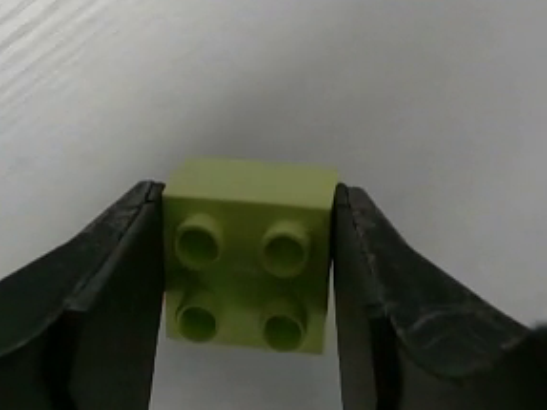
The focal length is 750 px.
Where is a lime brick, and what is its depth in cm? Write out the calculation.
Pixel: (246, 224)
Edges: (238, 345), (253, 162)
Span in pixels = √((253 − 238)² + (345 − 162)²) = 184 px
Physical span ≈ 3.5 cm
Depth = focal length × physical span / span in pixels = 750 × 3.5 / 184 = 14.3 cm
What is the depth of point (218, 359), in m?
0.22
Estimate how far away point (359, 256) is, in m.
0.10
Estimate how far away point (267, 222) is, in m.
0.13
